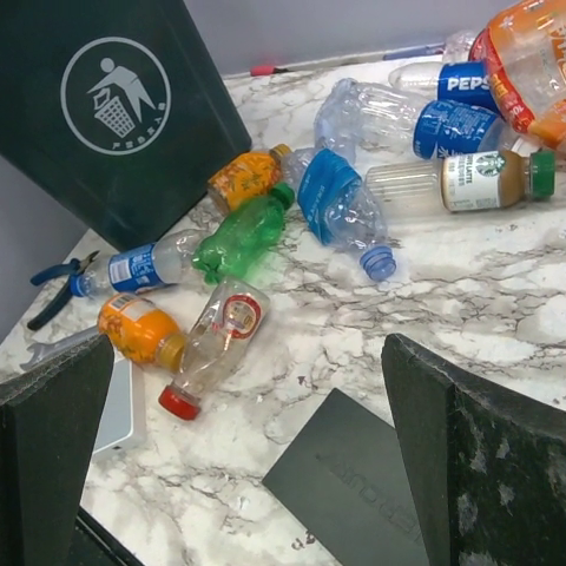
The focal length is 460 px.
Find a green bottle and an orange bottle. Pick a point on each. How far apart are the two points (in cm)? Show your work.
Green bottle: at (250, 230), depth ≈ 52.0 cm
Orange bottle: at (145, 335), depth ≈ 49.6 cm
Offset in the image plane ≈ 16.1 cm
Depth offset = 52.0 − 49.6 = 2.4 cm
Straight-line distance = √(offset in the image plane² + depth offset²) = √(16.1² + 2.4²) = 16.3 cm
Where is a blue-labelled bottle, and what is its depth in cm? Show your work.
Position in the image: (342, 212)
Opposite edges: (317, 239), (375, 199)
Apparent size = √((375 − 317)² + (239 − 199)²) = 70 px
True size ≈ 7.8 cm
Distance = focal length × true size ÷ apparent size = 460 × 7.8 ÷ 70 = 51.3 cm
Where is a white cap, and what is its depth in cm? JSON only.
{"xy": [522, 146], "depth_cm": 43.5}
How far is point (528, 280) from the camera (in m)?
0.394
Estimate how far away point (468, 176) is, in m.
0.424
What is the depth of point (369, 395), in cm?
40.1
